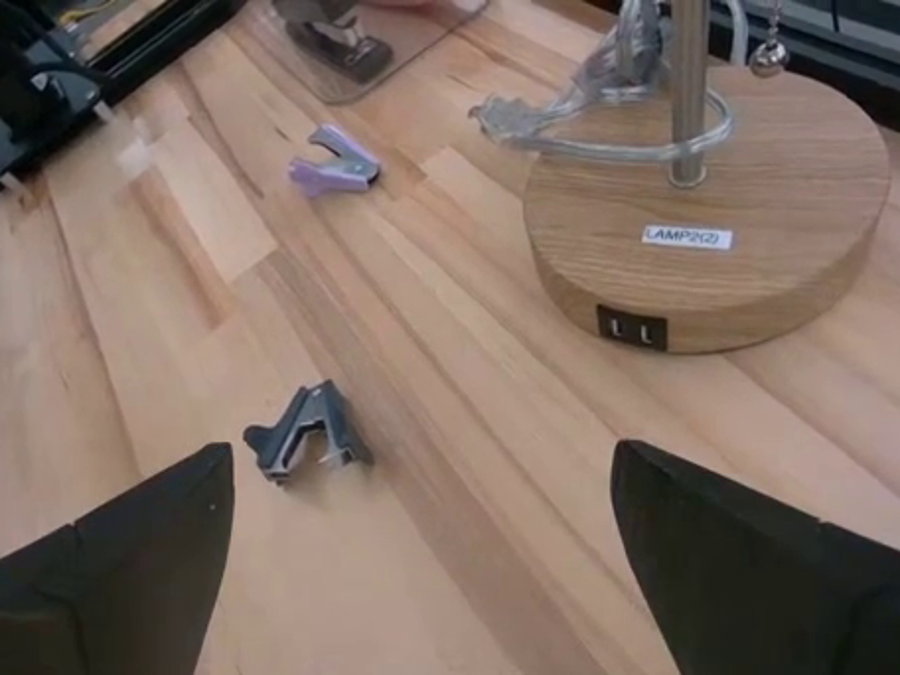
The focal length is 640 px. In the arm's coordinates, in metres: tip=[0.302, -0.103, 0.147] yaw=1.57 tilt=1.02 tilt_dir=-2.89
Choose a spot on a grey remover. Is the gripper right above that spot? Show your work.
Grey remover: pixel (304, 429)
Where the gripper would land: (567, 643)
Gap right in the image ~ -0.104 m
Gap up in the image ~ 0.101 m
Image right, in the arm's axes = (cos(yaw), sin(yaw)) = (cos(1.57), sin(1.57)) = (0.001, 1.000)
Image up, in the arm's axes = (-sin(yaw), cos(yaw)) = (-1.000, 0.001)
Move = gap right * image right + gap up * image up = -0.104 * (0.001, 1.000) + 0.101 * (-1.000, 0.001) = (-0.101, -0.104) m
New position = tip + move = (0.302, -0.103) + (-0.101, -0.104) = (0.201, -0.207) m
Distance to move = sqrt((-0.101)**2 + (-0.104)**2) = 0.145 m
Lined up (within 0.02 m)? 0.145 >= 0.02, so no
